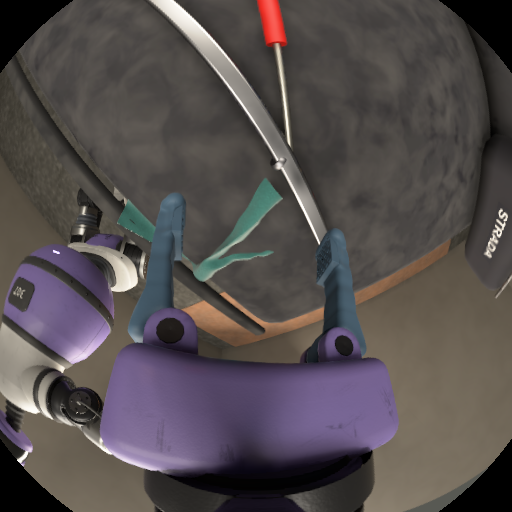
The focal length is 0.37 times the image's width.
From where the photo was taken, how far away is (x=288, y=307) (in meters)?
0.342

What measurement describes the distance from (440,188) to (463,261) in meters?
2.544

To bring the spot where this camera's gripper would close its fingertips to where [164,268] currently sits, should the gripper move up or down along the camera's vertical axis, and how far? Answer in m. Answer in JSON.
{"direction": "down", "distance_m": 0.027}

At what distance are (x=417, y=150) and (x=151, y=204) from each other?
337 millimetres

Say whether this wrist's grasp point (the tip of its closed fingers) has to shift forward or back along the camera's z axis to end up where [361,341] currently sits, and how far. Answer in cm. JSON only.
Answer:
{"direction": "back", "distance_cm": 6.5}

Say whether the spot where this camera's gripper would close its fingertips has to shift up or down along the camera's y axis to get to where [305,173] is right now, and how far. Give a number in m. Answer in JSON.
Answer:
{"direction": "up", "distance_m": 0.064}

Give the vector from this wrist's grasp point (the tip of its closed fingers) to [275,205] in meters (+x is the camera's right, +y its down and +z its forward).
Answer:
(0.021, -0.034, 0.071)

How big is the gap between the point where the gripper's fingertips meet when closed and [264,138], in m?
0.082

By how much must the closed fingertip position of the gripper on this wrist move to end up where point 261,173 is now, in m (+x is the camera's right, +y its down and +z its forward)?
(0.005, -0.061, 0.046)

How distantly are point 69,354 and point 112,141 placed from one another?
0.503 meters

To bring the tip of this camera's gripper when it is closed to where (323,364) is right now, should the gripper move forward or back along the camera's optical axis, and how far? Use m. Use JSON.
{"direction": "back", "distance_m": 0.087}

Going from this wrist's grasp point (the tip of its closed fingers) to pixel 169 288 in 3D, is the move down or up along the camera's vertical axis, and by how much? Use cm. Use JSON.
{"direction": "down", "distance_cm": 3.5}

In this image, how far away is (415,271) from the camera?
1.680 meters

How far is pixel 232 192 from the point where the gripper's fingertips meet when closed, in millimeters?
77

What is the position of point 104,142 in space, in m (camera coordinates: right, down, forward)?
(-0.164, -0.123, 0.132)

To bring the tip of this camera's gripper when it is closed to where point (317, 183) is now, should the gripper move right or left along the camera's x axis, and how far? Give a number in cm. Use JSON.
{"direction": "right", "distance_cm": 6.6}

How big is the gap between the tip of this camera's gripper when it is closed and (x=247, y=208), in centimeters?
7.8

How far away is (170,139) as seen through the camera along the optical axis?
147 mm

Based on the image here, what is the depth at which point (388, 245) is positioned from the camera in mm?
254

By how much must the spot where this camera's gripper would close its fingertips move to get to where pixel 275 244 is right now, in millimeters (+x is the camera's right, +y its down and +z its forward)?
(24, 7, 108)
